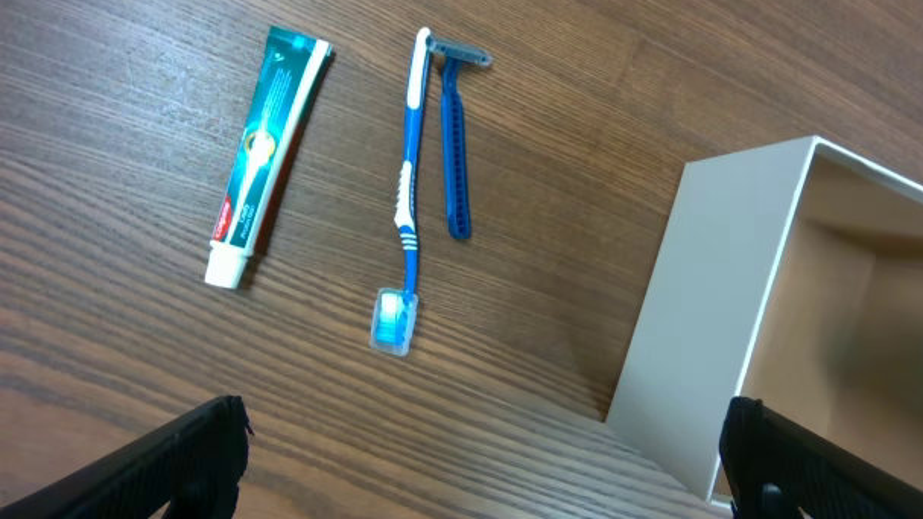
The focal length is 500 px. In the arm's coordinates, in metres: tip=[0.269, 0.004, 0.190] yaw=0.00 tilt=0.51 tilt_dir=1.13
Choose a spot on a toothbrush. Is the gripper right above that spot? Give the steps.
Toothbrush: pixel (397, 305)
Where the gripper would land: (407, 305)
Error right in the image ≈ -0.005 m
Error up in the image ≈ 0.000 m
Image right, in the arm's axes = (cos(yaw), sin(yaw)) = (cos(0.00), sin(0.00)) = (1.000, 0.000)
Image up, in the arm's axes = (-sin(yaw), cos(yaw)) = (0.000, 1.000)
Move = error right × image right + error up × image up = -0.005 × (1.000, 0.000) + 0.000 × (0.000, 1.000) = (-0.005, 0.000) m
Target = tip + move = (0.269, 0.004) + (-0.005, 0.000) = (0.264, 0.004) m
Length of the move = √((-0.005)² + 0.000²) = 0.005 m
Lined up (within 0.02 m)? 0.005 < 0.02, so yes
